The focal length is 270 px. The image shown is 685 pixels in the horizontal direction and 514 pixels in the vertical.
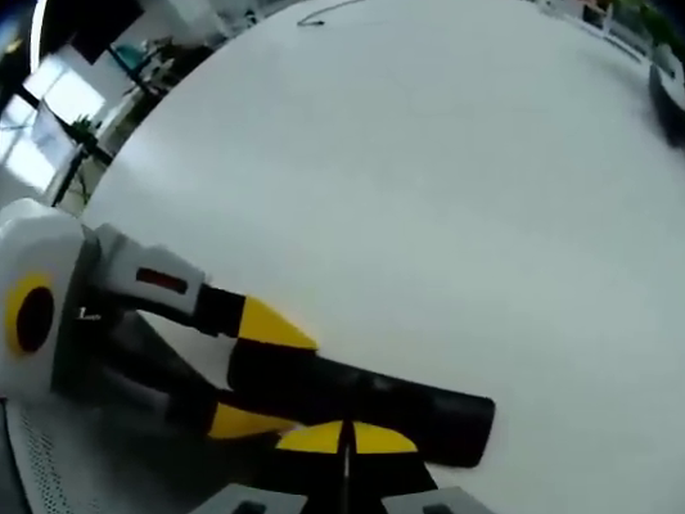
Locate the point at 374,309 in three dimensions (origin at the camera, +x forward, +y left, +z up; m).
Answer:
(0.154, -0.019, -0.030)

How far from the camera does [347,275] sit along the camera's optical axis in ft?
0.55

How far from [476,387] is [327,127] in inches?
9.48

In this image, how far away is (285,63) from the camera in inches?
14.09

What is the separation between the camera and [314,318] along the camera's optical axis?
0.16 m

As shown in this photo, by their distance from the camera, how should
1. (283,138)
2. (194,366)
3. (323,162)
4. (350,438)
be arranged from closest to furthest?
(350,438)
(194,366)
(323,162)
(283,138)

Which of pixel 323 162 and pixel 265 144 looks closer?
pixel 323 162

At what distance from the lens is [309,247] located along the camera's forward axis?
0.18 m

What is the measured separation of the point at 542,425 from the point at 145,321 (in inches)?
12.44

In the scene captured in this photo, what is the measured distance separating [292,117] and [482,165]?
198 mm

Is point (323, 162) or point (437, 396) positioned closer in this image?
point (437, 396)

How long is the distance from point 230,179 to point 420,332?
221 millimetres

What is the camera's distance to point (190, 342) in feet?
0.58

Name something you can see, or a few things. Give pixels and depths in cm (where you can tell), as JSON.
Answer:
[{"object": "table", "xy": [445, 192], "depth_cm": 17.5}, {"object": "remote", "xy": [408, 409], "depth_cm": 11.0}, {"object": "thin cable", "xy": [328, 9]}]

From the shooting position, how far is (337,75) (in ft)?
0.94

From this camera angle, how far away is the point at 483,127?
191 mm

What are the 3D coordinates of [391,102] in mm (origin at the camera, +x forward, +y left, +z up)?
(233, -47, 153)

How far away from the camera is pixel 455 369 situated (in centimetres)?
12.6
